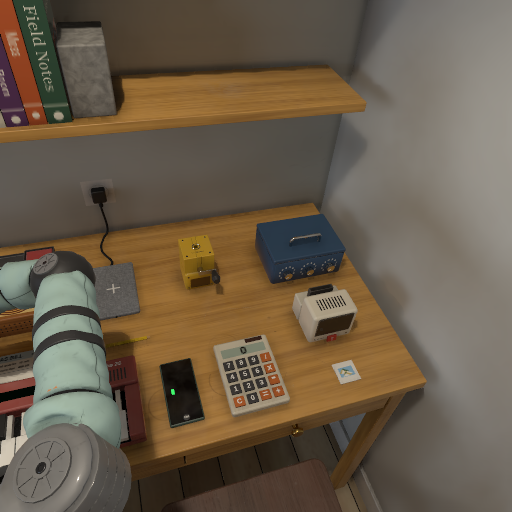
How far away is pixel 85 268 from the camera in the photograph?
647 mm

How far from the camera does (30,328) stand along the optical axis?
3.179 feet

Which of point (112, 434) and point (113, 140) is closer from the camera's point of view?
point (112, 434)

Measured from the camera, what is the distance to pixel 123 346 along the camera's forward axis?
3.185 ft

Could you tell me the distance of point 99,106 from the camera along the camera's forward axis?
79.6 cm

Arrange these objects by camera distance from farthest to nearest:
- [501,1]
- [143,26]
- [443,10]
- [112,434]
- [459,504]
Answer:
[459,504] > [143,26] > [443,10] > [501,1] > [112,434]

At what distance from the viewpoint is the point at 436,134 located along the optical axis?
2.844 feet

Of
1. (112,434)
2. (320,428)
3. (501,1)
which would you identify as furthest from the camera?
(320,428)

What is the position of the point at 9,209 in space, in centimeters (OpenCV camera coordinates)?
(-62.8, -11.8, 110.1)

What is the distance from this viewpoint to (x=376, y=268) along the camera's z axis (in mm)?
1170

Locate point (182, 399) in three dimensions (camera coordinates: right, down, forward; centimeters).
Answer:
(-15.0, 29.3, 88.2)

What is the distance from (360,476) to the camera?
1.464 metres

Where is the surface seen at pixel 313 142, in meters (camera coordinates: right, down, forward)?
(0.166, -0.327, 1.246)

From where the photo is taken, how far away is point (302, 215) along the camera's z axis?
52.99 inches

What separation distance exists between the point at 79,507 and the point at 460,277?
0.765 m

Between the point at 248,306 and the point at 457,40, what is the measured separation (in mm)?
706

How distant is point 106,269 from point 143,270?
92 mm

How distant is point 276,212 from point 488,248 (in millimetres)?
676

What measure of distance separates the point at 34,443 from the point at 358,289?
2.847 ft

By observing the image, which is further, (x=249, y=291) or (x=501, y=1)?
(x=249, y=291)

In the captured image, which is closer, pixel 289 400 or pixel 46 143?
pixel 289 400

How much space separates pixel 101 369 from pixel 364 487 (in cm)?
124.7

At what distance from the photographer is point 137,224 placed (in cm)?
125.8
